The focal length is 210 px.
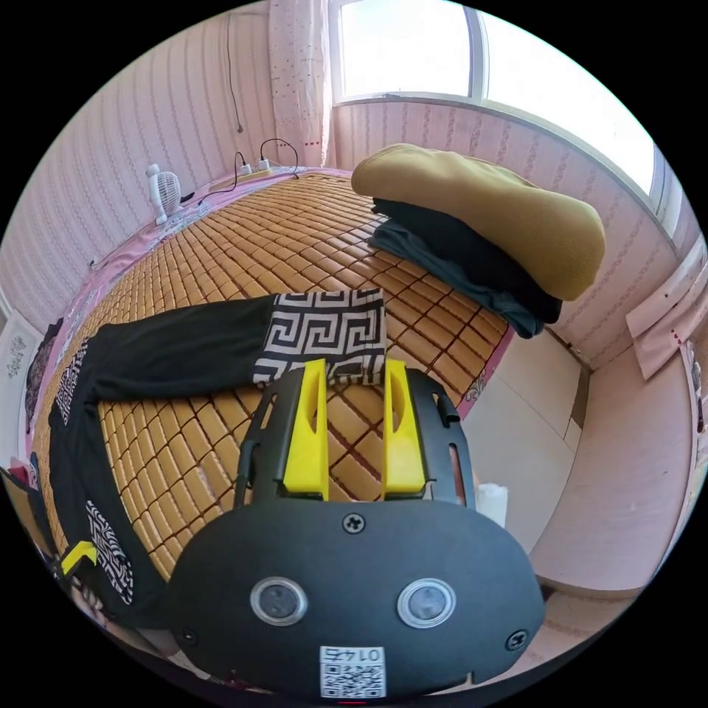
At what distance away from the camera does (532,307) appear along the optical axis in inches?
6.17

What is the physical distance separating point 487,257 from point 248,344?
235 mm

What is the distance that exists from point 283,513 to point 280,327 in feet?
0.53

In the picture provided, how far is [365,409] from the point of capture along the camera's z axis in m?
0.14

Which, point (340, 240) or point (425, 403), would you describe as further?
point (340, 240)

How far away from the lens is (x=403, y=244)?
0.21m

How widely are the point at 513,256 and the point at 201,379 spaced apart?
29.6cm

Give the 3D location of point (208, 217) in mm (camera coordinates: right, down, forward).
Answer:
(-421, -413, 413)

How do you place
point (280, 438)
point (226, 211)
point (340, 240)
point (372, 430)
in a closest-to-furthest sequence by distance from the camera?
point (280, 438), point (372, 430), point (340, 240), point (226, 211)

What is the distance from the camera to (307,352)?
168 mm

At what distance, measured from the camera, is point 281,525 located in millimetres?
42

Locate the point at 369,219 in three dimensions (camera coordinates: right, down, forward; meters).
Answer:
(0.022, -0.237, 0.297)

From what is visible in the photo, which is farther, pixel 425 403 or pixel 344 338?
pixel 344 338

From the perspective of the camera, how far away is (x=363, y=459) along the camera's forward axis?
0.13 meters

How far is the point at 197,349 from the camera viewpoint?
0.17m

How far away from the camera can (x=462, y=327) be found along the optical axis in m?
0.18

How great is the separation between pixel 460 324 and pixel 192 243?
0.52 meters

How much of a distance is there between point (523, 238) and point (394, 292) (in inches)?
5.24

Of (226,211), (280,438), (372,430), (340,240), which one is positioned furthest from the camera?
(226,211)

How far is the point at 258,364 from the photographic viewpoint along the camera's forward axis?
16.1 cm

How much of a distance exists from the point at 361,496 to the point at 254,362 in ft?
0.43

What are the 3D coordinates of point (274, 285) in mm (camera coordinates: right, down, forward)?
(-92, -87, 216)
